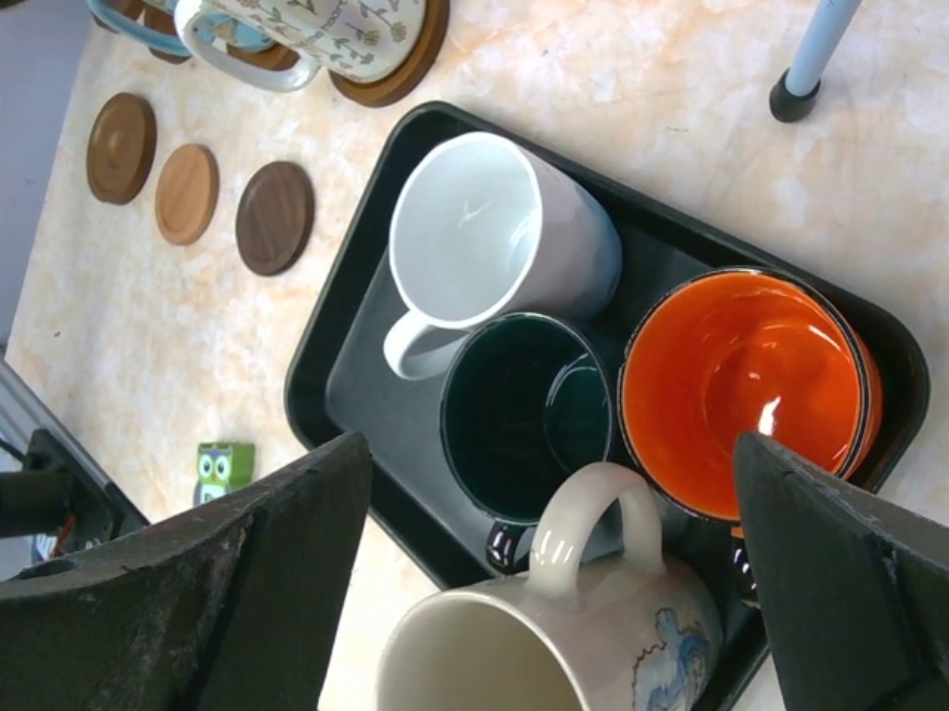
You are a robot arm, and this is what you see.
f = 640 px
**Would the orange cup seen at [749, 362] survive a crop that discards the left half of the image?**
yes

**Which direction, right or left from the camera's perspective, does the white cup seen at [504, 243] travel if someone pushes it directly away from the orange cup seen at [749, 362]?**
left

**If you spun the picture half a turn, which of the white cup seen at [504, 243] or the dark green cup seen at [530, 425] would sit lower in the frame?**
the white cup

